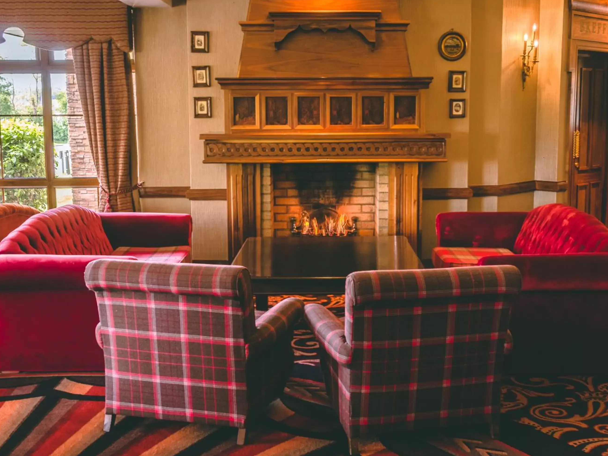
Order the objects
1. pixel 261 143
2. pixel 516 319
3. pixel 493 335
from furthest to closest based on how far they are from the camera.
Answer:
1. pixel 261 143
2. pixel 516 319
3. pixel 493 335

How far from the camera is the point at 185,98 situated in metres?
6.41

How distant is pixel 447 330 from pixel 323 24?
3.91 meters

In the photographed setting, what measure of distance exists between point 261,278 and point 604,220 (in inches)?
215

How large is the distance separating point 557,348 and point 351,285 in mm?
1671

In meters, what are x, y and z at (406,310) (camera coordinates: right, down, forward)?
(0.40, 0.32, 2.56)

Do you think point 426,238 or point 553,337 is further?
point 426,238

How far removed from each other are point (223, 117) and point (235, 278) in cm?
400

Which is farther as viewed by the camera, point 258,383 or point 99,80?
point 99,80

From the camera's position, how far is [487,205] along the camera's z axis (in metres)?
6.50

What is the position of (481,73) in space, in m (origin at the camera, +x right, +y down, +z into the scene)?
(1.72, -1.50, 6.36)

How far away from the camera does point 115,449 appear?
2.83 m

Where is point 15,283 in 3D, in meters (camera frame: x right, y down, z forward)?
(-1.55, 0.30, 3.55)

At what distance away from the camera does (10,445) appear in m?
2.92

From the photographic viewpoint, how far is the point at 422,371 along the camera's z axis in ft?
8.77

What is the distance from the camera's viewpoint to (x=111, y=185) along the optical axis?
6413 millimetres

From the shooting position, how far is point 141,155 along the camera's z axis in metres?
6.47

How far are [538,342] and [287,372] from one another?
1.39 m

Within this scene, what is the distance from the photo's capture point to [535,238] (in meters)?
4.73

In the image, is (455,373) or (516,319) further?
(516,319)

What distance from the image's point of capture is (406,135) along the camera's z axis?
19.0ft

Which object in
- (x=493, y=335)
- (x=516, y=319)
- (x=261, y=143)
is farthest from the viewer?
(x=261, y=143)

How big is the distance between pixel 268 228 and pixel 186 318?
11.5 ft
